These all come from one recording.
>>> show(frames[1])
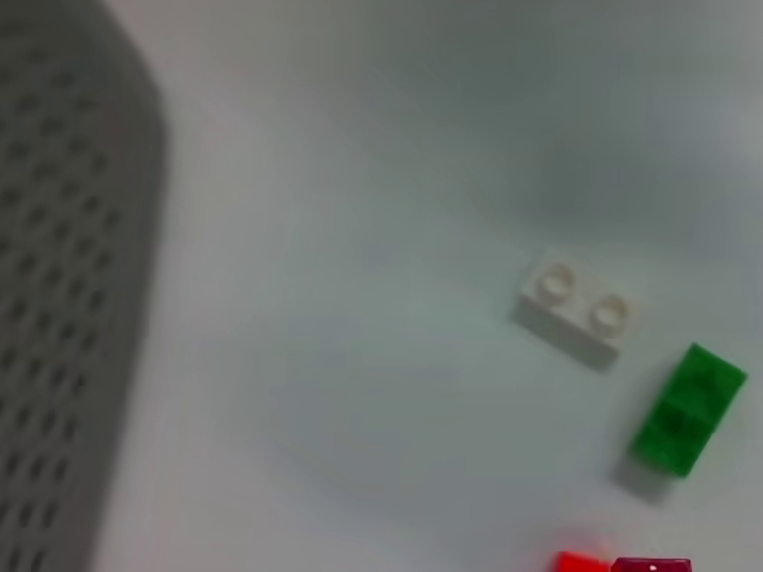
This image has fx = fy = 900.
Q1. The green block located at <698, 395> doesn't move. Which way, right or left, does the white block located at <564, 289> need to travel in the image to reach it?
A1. right

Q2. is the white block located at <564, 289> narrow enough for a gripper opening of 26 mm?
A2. yes

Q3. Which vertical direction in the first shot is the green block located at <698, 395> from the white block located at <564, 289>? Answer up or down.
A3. down

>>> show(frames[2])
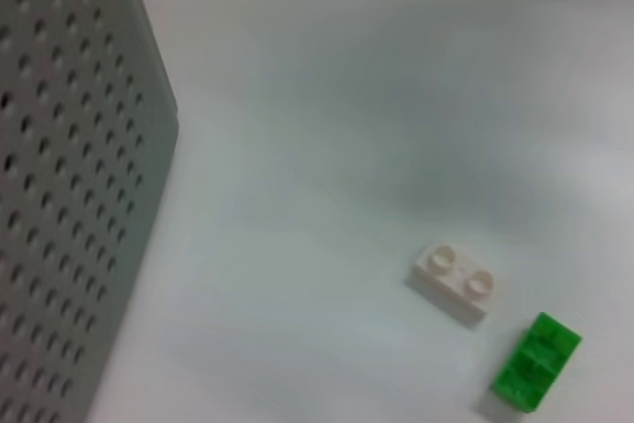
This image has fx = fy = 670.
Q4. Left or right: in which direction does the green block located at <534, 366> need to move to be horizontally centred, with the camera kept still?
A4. left

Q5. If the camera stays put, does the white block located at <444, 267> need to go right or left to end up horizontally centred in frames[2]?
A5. left

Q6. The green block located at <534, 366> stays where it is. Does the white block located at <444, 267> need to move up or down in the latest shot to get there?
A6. down

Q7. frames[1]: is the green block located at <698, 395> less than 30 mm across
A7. yes

